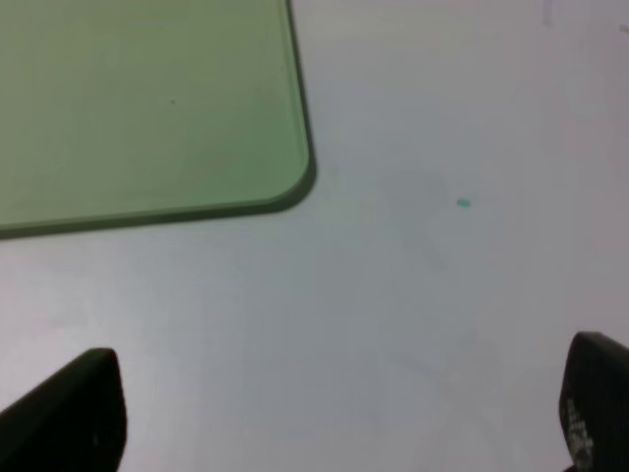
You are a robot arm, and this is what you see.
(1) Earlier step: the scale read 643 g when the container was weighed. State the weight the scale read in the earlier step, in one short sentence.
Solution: The scale read 643 g.
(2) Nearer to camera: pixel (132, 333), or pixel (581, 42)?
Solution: Pixel (132, 333).
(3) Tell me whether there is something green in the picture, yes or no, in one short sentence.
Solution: Yes, there is something green in view.
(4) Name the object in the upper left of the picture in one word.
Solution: Tray
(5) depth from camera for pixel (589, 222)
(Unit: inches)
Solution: 15.0 inches.
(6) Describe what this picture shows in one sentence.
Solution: A green, tray-like object with a rounded corner lies on a pale surface, with dark gripper fingers showing at the lower corners.
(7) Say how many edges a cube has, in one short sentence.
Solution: A cube has twelve edges.
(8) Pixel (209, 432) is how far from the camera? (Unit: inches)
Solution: 13.0 inches.
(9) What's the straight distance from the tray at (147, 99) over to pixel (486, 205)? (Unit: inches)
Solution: 9.4 inches.
